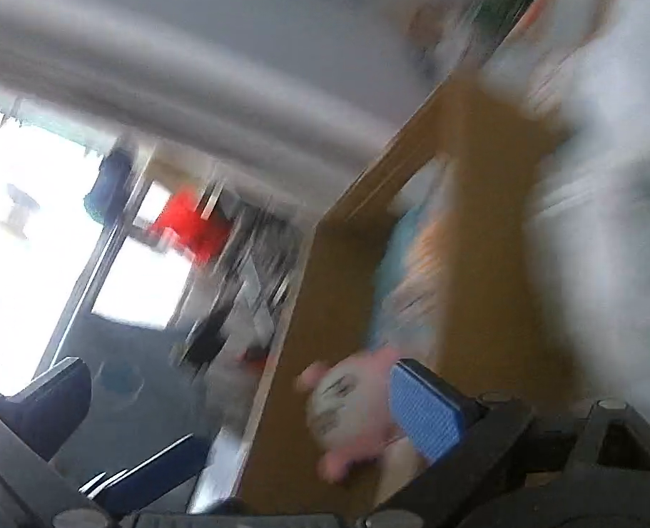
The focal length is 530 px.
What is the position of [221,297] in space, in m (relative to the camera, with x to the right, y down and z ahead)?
(-0.446, 0.147, 2.282)

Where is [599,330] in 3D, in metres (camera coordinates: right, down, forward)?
(0.109, 0.026, 0.190)

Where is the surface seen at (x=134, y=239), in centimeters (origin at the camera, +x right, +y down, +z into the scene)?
(-99.6, -12.8, 267.7)

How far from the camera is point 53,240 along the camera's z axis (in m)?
2.854

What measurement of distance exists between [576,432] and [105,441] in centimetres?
265.6

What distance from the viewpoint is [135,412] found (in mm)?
2468

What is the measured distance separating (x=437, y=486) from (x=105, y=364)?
107.21 inches

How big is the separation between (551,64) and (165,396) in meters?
2.489

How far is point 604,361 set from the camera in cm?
18.8

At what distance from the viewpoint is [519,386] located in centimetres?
29.1

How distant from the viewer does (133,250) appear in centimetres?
289.9

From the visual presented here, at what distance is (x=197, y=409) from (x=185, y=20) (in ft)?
6.157

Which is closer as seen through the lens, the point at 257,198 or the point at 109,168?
the point at 257,198

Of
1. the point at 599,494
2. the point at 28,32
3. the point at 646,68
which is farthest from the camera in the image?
the point at 28,32

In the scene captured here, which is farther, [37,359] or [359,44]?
[37,359]

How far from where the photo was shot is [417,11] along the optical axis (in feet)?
5.946

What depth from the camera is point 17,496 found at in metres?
0.056

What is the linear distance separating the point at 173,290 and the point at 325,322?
249.7 cm

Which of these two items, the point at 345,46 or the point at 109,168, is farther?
the point at 109,168

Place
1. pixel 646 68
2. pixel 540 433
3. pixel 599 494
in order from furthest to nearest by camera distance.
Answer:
pixel 646 68, pixel 540 433, pixel 599 494

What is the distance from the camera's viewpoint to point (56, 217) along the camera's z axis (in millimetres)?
2823

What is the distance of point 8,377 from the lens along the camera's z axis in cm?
253.8

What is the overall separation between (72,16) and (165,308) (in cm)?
178.1
